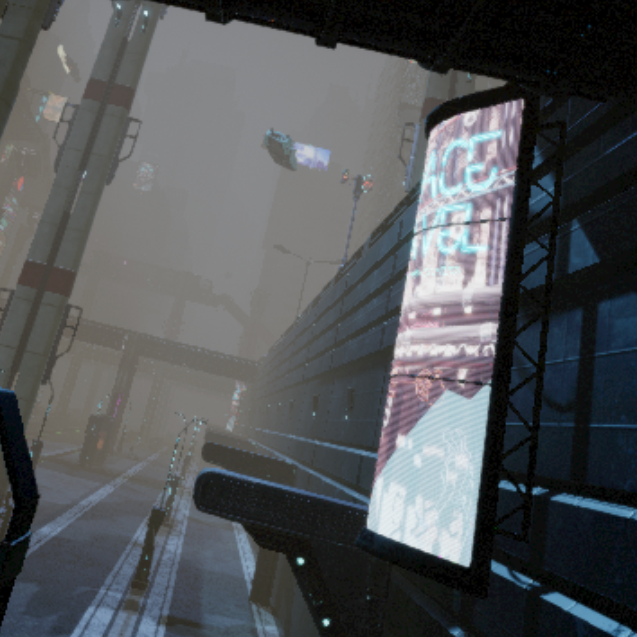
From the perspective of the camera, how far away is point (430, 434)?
10184mm

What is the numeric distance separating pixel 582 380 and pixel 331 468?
35.2 ft

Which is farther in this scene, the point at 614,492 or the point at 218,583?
the point at 218,583

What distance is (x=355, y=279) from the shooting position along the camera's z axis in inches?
772

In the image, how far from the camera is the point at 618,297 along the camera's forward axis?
6685mm

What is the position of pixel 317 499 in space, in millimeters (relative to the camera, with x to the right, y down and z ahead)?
(-106, 3124, 10647)

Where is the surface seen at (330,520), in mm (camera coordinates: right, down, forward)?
(109, 3486, 10682)

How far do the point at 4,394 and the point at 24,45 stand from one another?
44.1 feet

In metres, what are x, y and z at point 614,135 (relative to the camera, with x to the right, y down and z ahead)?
(3.25, -2.09, 6.92)

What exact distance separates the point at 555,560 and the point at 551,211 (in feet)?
13.5

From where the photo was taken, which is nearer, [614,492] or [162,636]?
[614,492]

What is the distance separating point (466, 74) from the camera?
27.7 metres

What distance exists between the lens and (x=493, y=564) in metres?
7.71

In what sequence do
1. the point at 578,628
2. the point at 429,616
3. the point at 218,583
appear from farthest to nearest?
the point at 218,583 → the point at 429,616 → the point at 578,628

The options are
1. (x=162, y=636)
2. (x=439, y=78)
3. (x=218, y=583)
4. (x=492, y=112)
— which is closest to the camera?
(x=492, y=112)

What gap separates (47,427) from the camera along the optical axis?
74.2m

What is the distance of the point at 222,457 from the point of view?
22.1m

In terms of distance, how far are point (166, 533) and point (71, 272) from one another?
13.9 meters

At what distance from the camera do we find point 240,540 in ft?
106

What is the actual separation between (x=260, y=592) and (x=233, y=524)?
1553 centimetres

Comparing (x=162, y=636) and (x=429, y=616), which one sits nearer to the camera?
(x=429, y=616)

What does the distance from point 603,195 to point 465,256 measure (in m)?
3.57

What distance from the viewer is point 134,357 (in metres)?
56.0
